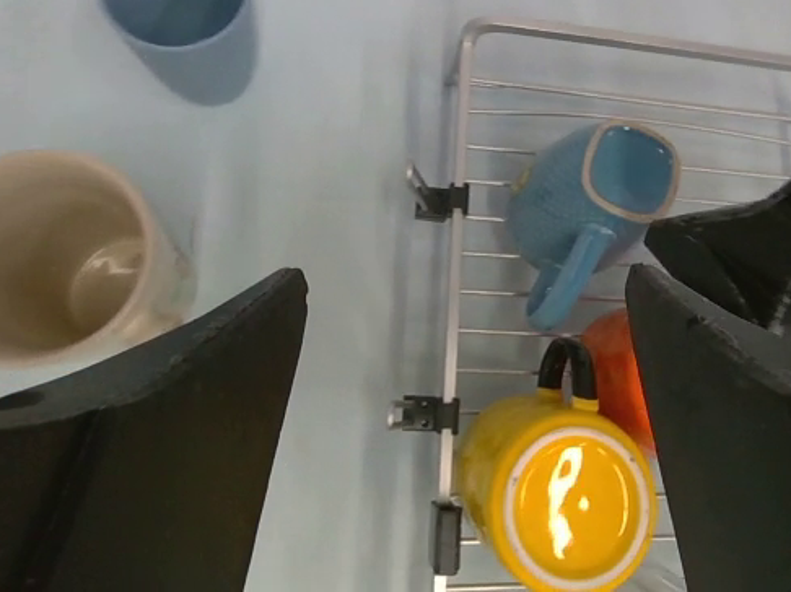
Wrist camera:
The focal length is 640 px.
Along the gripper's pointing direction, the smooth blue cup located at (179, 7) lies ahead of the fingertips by 261 millimeters.
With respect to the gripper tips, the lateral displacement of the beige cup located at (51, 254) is 223 millimeters to the left.
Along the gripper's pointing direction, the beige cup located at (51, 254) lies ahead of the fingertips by 114 millimeters.
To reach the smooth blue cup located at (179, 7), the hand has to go left.
